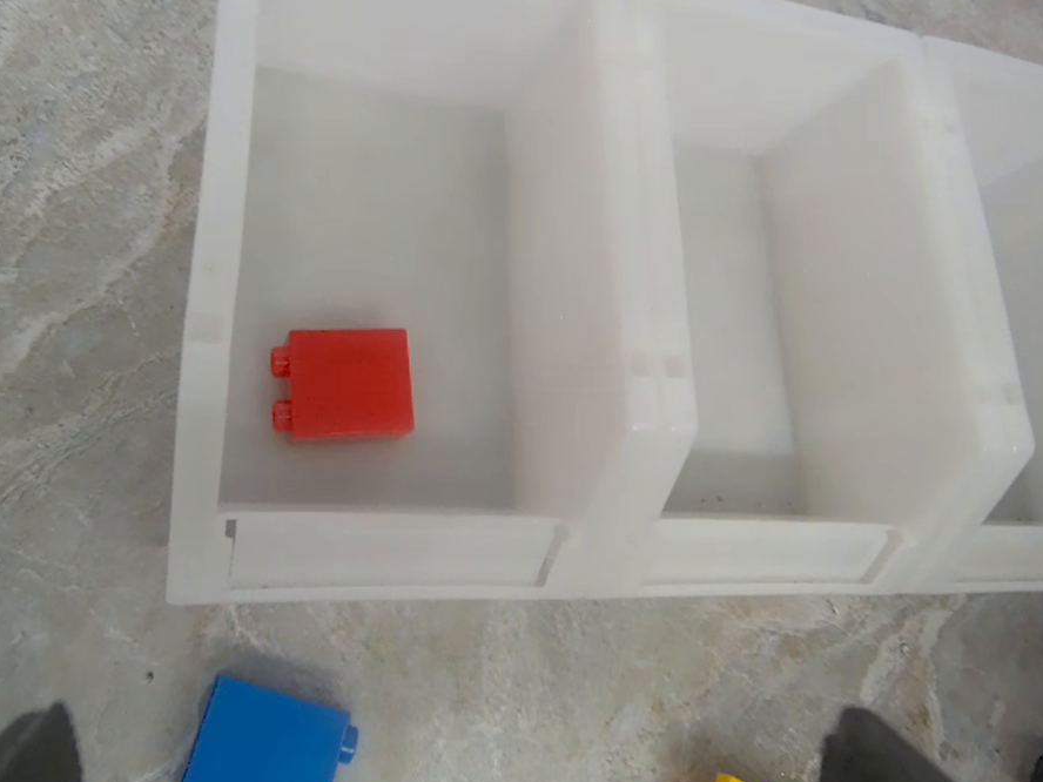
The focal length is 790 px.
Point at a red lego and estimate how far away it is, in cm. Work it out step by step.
Pixel: (343, 366)
Edge pixels: (290, 386), (410, 383)
Apparent size = √((410 − 290)² + (386 − 383)²) = 120 px
Real size ≈ 3.7 cm
Depth = focal length × real size ÷ apparent size = 790 × 3.7 ÷ 120 = 24.4 cm
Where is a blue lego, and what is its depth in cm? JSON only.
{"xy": [273, 743], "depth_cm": 21.2}
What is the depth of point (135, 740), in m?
0.216
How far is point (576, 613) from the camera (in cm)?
26.3
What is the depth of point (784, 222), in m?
0.330
